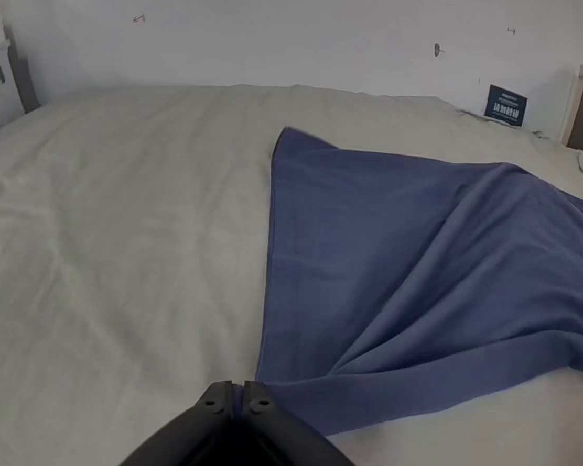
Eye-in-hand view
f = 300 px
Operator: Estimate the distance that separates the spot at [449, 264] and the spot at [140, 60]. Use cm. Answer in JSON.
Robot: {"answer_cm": 112.0}
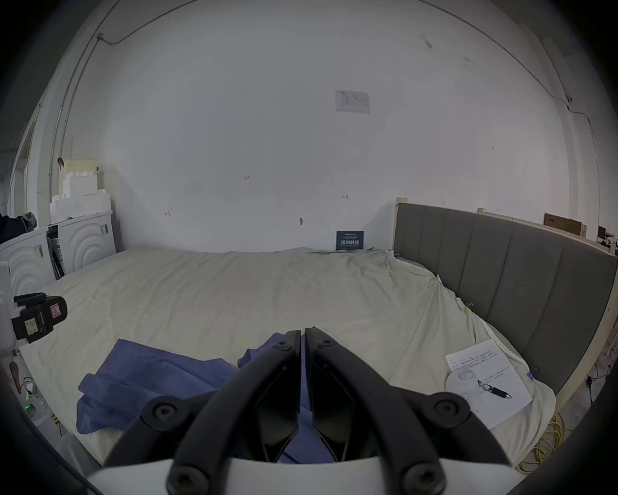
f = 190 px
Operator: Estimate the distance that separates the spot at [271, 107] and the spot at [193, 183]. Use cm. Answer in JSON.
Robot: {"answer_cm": 70.7}
